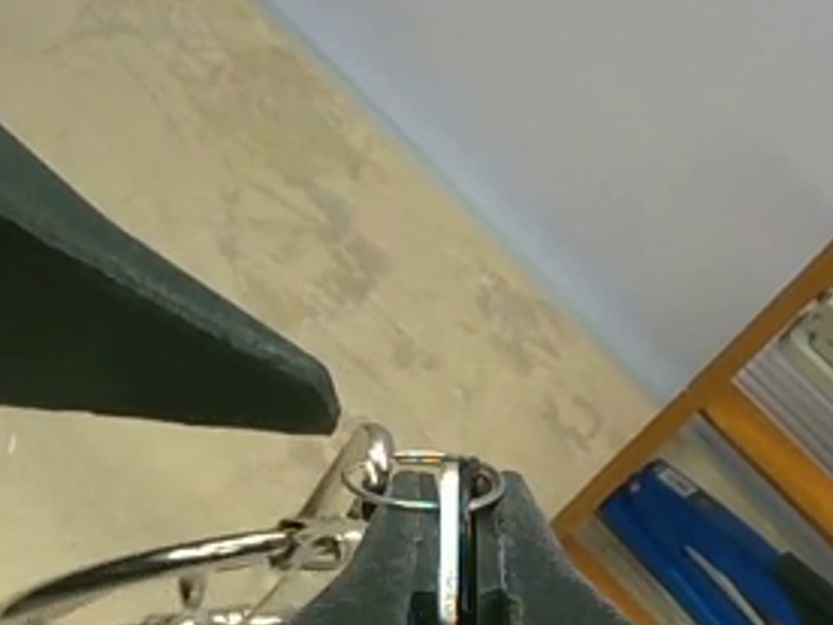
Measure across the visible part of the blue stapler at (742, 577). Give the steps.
Physical span ≈ 5.7 cm
Endpoints: (696, 624), (773, 547)
Apparent span = √((773 - 696)² + (624 - 547)²) = 109 px
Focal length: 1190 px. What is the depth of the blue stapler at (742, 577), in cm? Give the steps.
Depth = focal length · physical span / apparent span = 1190 · 5.7 / 109 = 62.2 cm
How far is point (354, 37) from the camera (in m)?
0.77
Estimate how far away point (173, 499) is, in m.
0.53
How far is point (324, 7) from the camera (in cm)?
77.7
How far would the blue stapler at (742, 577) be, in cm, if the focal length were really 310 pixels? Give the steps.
Depth = focal length · physical span / apparent span = 310 · 5.7 / 109 = 16.2 cm
